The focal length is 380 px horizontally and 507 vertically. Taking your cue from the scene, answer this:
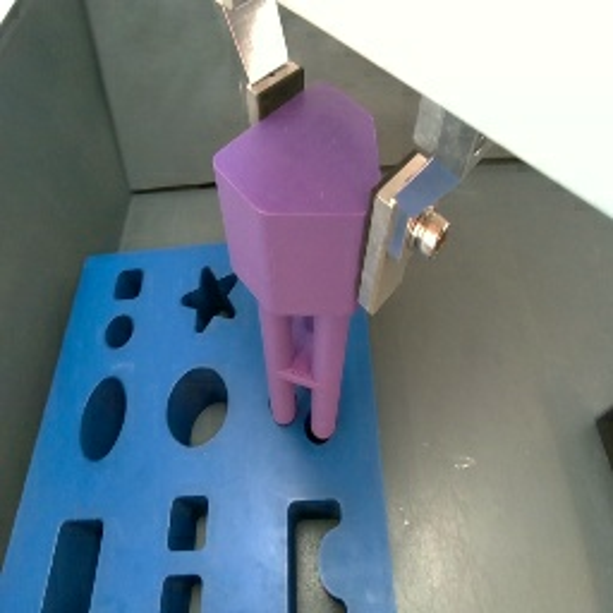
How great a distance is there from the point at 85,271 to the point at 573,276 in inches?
16.67

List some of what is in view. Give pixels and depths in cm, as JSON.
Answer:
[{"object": "blue board", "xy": [96, 516], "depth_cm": 23.2}]

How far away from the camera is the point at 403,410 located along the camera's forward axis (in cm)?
29.3

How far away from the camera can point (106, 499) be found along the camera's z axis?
23.6 cm

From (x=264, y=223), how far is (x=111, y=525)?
185mm

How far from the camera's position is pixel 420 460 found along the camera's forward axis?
27.7cm

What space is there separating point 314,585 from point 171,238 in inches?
10.94

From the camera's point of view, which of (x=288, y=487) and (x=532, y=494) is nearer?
(x=288, y=487)

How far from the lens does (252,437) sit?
244 millimetres

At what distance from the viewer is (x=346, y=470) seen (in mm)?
230

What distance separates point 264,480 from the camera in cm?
23.2

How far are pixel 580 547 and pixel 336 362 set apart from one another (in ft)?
0.659

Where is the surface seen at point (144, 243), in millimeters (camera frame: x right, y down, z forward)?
(-160, -52, 388)

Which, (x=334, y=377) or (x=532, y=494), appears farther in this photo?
(x=532, y=494)

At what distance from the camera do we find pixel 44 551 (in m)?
0.226

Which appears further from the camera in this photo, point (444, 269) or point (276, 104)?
point (444, 269)

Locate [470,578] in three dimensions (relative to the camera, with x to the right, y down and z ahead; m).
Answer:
(0.112, 0.133, 0.244)

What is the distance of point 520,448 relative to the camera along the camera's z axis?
0.900ft
